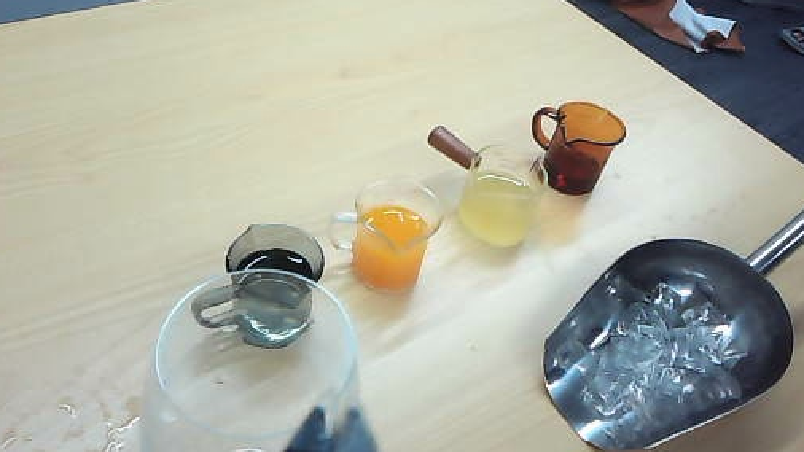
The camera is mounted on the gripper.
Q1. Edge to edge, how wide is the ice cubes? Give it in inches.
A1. 4.4

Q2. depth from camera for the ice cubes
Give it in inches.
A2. 18.6

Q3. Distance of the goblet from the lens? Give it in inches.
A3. 17.0

